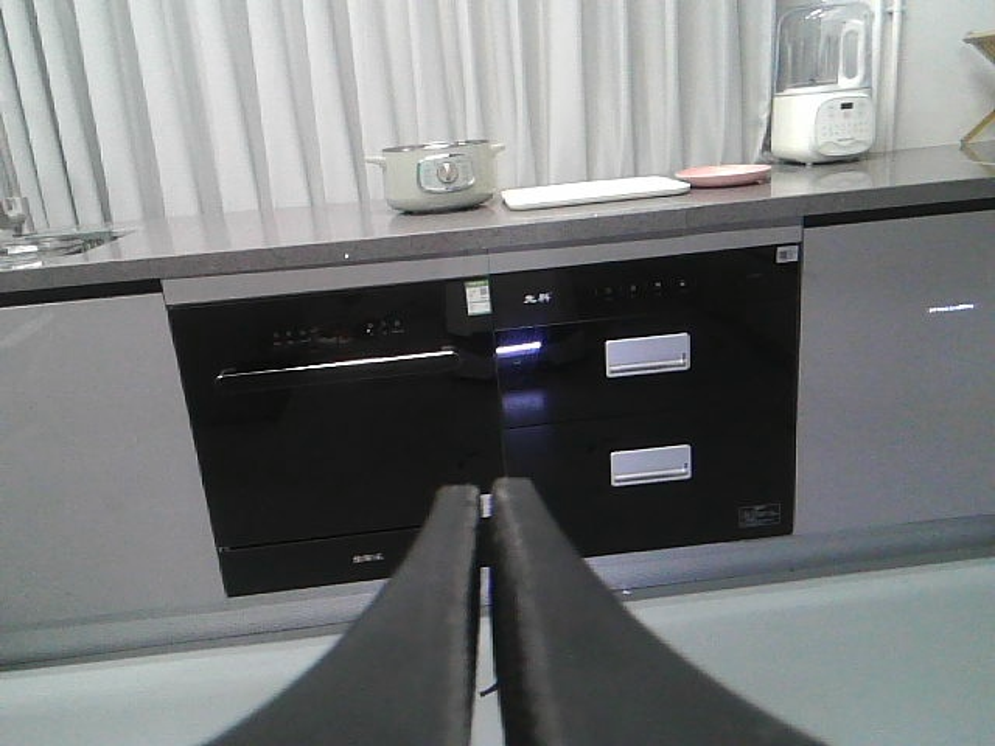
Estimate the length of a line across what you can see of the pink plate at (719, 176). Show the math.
Real size ≈ 17.6 cm
Edge pixels: (680, 178), (768, 174)
Apparent size = √((768 − 680)² + (178 − 174)²) = 88 px
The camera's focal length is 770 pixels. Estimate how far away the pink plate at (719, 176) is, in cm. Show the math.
Distance = focal length × real size ÷ apparent size = 770 × 17.6 ÷ 88 = 154.0 cm
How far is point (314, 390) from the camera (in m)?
1.461
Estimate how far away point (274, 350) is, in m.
1.435
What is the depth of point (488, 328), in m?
1.454
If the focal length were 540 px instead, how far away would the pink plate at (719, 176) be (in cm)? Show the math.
Distance = focal length × real size ÷ apparent size = 540 × 17.6 ÷ 88 = 108.0 cm
